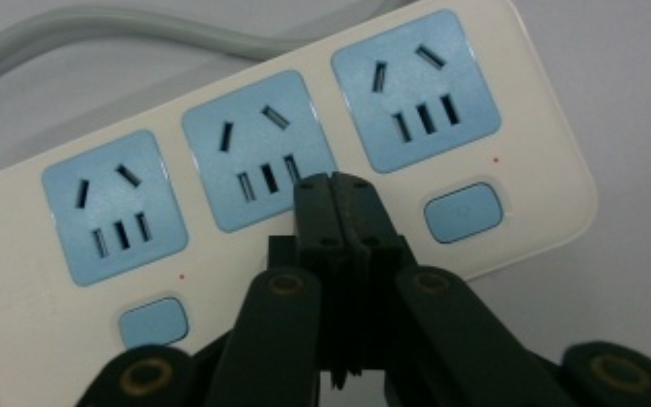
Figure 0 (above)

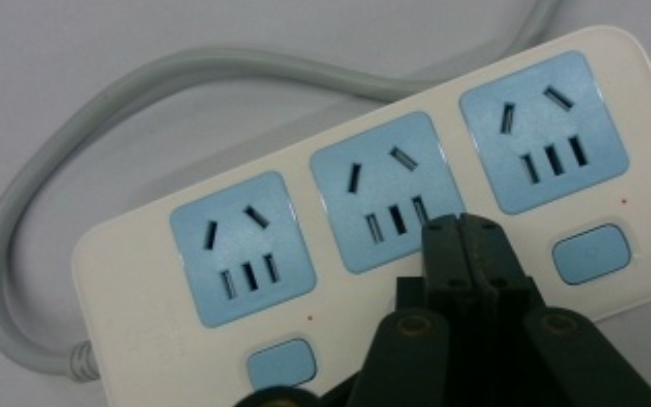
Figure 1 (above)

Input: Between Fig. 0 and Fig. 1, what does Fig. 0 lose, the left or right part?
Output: left
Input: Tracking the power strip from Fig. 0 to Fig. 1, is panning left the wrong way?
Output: yes
